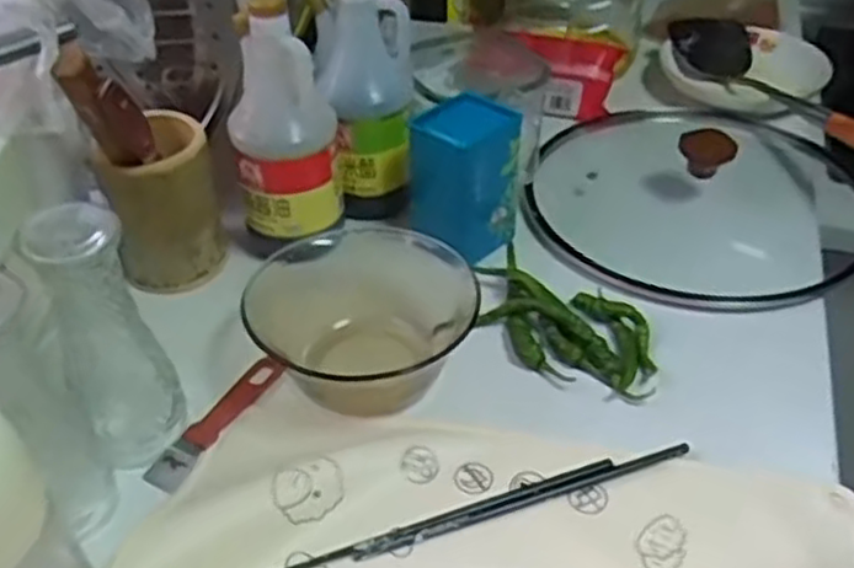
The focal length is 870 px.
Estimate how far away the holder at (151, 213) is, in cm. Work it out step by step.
Endpoints: (145, 111), (198, 285)
Actual span ≈ 14.9 cm
Span in pixels = √((198 - 145)² + (285 - 111)²) = 182 px
Depth = focal length × actual span / span in pixels = 870 × 14.9 / 182 = 71.2 cm
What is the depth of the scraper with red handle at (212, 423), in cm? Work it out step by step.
Endpoints: (275, 360), (155, 487)
Actual span ≈ 12.5 cm
Span in pixels = √((275 - 155)² + (487 - 360)²) = 175 px
Depth = focal length × actual span / span in pixels = 870 × 12.5 / 175 = 62.1 cm
